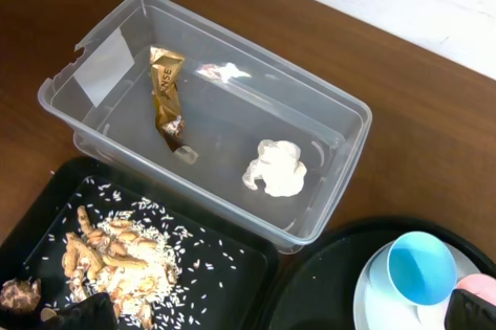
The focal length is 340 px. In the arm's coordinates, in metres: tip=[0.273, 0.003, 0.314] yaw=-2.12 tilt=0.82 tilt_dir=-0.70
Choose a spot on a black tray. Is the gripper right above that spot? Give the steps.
Black tray: at (27, 257)
Spot straight below the gripper: (237, 311)
Offset right in the picture ≈ -0.236 m
Offset up in the picture ≈ 0.054 m
Picture right, in the arm's axes = (cos(yaw), sin(yaw)) = (cos(-2.12), sin(-2.12)) = (-0.522, -0.853)
Picture up, in the arm's axes = (-sin(yaw), cos(yaw)) = (0.853, -0.522)
Move = offset right × picture right + offset up × picture up = -0.236 × (-0.522, -0.853) + 0.054 × (0.853, -0.522) = (0.169, 0.173) m
Goal = tip + move = (0.273, 0.003) + (0.169, 0.173) = (0.442, 0.176) m
Length of the move = √(0.169² + 0.173²) = 0.242 m
Lined up (within 0.02 m)? 0.242 ≥ 0.02, so no
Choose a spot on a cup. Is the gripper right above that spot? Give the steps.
Cup: at (412, 268)
Spot straight below the gripper: (237, 311)
Offset right in the picture ≈ 0.192 m
Offset up in the picture ≈ 0.046 m
Picture right, in the arm's axes = (cos(yaw), sin(yaw)) = (cos(-2.12), sin(-2.12)) = (-0.522, -0.853)
Picture up, in the arm's axes = (-sin(yaw), cos(yaw)) = (0.853, -0.522)
Move = offset right × picture right + offset up × picture up = 0.192 × (-0.522, -0.853) + 0.046 × (0.853, -0.522) = (-0.061, -0.188) m
Goal = tip + move = (0.273, 0.003) + (-0.061, -0.188) = (0.212, -0.185) m
Length of the move = √((-0.061)² + (-0.188)²) = 0.198 m
Lined up (within 0.02 m)? 0.198 ≥ 0.02, so no
